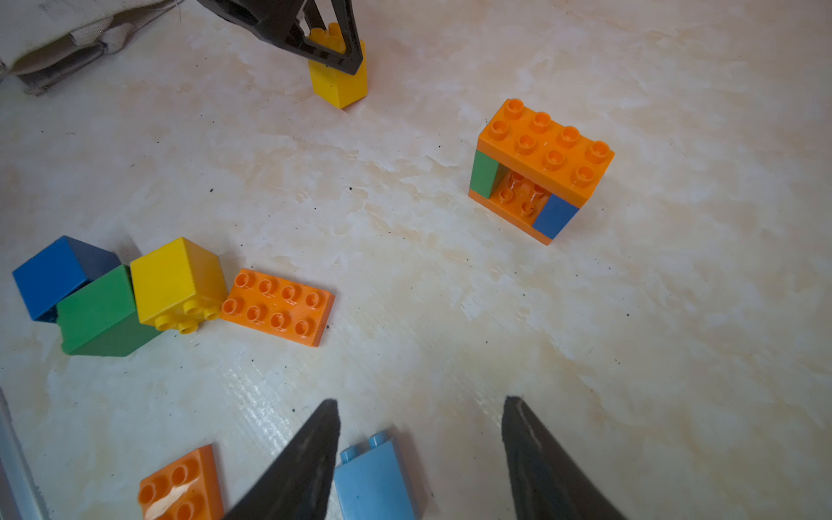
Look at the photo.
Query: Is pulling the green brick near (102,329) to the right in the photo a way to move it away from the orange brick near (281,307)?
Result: no
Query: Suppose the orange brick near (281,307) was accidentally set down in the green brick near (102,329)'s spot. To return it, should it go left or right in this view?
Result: right
